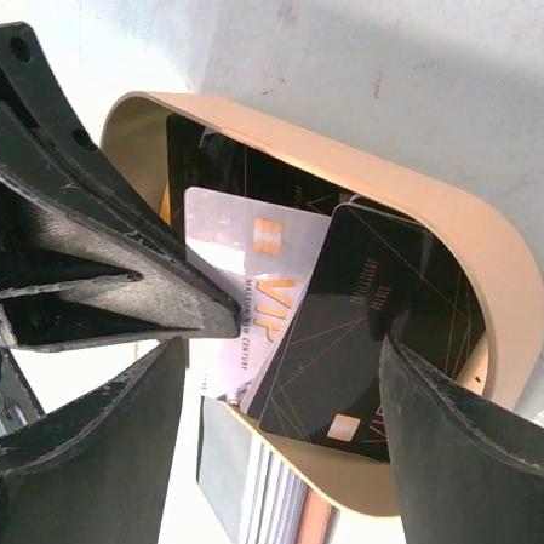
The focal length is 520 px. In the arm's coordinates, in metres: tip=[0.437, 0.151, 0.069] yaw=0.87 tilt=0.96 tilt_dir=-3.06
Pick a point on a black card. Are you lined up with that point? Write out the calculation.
Black card: at (387, 287)
Spot straight below the gripper: (329, 332)
Gap right in the image ≈ 0.014 m
Gap up in the image ≈ 0.014 m
Image right, in the arm's axes = (cos(yaw), sin(yaw)) = (cos(0.87), sin(0.87)) = (0.645, 0.764)
Image up, in the arm's axes = (-sin(yaw), cos(yaw)) = (-0.764, 0.645)
Move = gap right × image right + gap up × image up = 0.014 × (0.645, 0.764) + 0.014 × (-0.764, 0.645) = (-0.002, 0.020) m
New position = tip + move = (0.437, 0.151) + (-0.002, 0.020) = (0.435, 0.171) m
Length of the move = √((-0.002)² + 0.020²) = 0.02010 m
Lined up (within 0.02 m)? 0.02010 ≥ 0.02, so no
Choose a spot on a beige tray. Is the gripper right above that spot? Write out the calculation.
Beige tray: at (351, 479)
Spot straight below the gripper: (329, 332)
Gap right in the image ≈ 0.010 m
Gap up in the image ≈ -0.049 m
Image right, in the arm's axes = (cos(yaw), sin(yaw)) = (cos(0.87), sin(0.87)) = (0.645, 0.764)
Image up, in the arm's axes = (-sin(yaw), cos(yaw)) = (-0.764, 0.645)
Move = gap right × image right + gap up × image up = 0.010 × (0.645, 0.764) + (-0.049) × (-0.764, 0.645) = (0.044, -0.024) m
New position = tip + move = (0.437, 0.151) + (0.044, -0.024) = (0.481, 0.127) m
Length of the move = √(0.044² + (-0.024)²) = 0.050 m
Lined up (within 0.02 m)? 0.050 ≥ 0.02, so no
